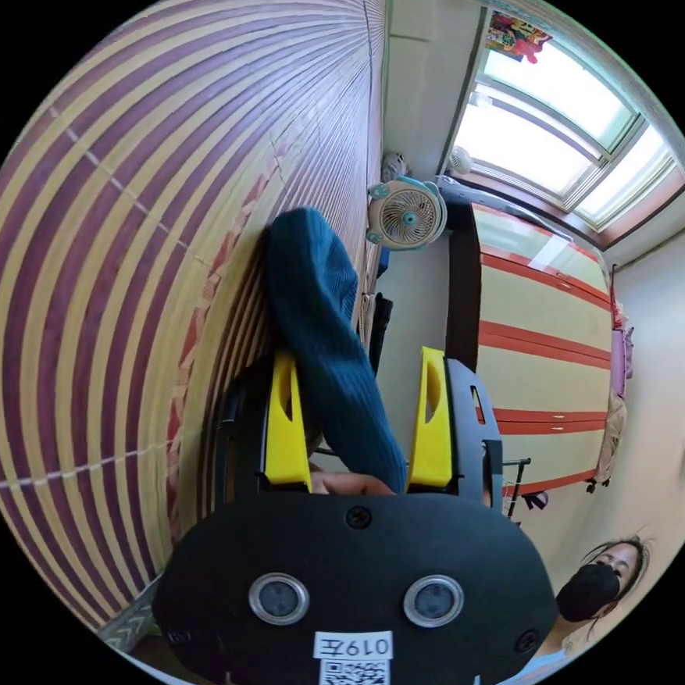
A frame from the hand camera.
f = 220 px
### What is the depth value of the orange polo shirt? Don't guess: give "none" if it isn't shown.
none

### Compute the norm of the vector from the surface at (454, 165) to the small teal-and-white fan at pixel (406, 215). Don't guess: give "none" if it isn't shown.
About 64.8 in

